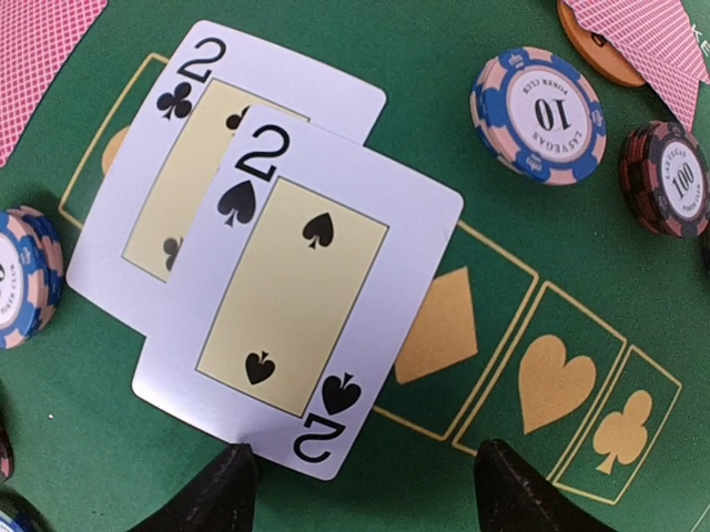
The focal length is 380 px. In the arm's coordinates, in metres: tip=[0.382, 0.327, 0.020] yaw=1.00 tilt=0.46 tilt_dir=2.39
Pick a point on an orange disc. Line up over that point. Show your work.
Orange disc: at (595, 49)
Spot straight below the gripper: (365, 458)
Gap right in the image: about 0.082 m
Gap up in the image: about 0.128 m
Image right, in the arm's axes = (cos(yaw), sin(yaw)) = (cos(1.00), sin(1.00)) = (0.540, 0.841)
Image up, in the arm's axes = (-sin(yaw), cos(yaw)) = (-0.841, 0.540)
Move = gap right * image right + gap up * image up = 0.082 * (0.540, 0.841) + 0.128 * (-0.841, 0.540) = (-0.063, 0.138) m
New position = tip + move = (0.382, 0.327) + (-0.063, 0.138) = (0.319, 0.465) m
Distance to move = sqrt((-0.063)^2 + 0.138^2) = 0.152 m
Already lined up (within 0.02 m)? 0.152 >= 0.02, so no
